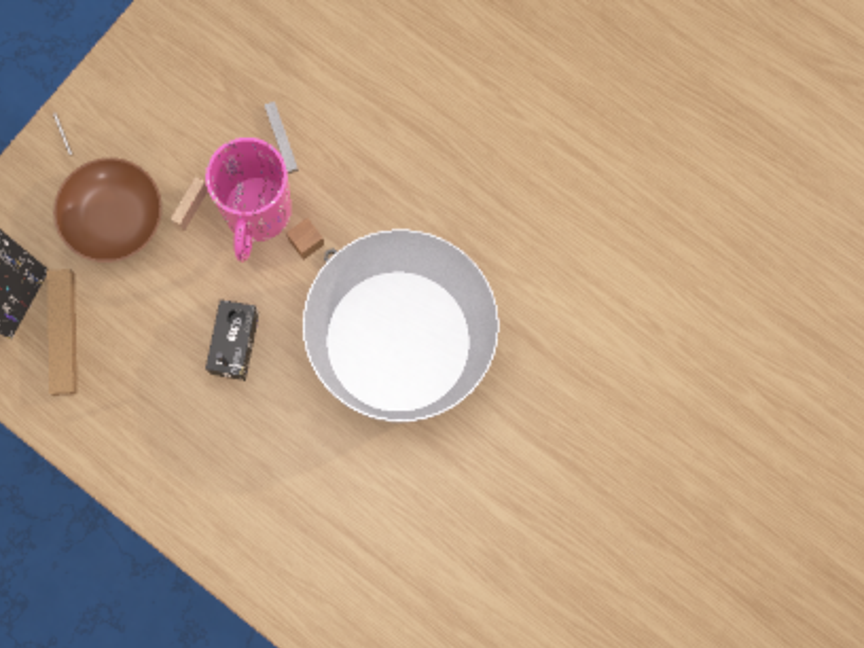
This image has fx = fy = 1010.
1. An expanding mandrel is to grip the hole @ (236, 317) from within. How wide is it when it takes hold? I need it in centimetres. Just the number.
2.0
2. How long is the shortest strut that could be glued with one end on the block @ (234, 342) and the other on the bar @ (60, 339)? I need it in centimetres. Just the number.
14.6
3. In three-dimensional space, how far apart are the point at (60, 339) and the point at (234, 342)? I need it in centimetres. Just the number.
19.2
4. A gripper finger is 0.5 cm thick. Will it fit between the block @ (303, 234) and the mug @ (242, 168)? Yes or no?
Yes.
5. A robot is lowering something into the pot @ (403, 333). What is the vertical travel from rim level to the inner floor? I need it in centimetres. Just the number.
8.9
